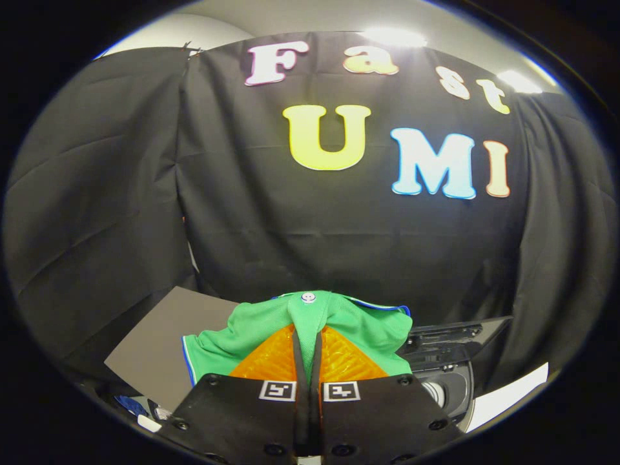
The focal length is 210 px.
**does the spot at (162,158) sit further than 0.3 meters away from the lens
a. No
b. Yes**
b

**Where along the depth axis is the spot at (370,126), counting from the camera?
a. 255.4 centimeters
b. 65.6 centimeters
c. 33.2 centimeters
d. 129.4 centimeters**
b

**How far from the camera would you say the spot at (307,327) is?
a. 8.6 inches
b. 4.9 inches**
b

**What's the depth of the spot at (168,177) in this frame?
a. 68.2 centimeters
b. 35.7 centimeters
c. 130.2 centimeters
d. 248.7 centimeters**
a

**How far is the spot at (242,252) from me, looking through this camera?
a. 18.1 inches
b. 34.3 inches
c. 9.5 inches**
b

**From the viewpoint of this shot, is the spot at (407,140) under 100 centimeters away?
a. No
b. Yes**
b

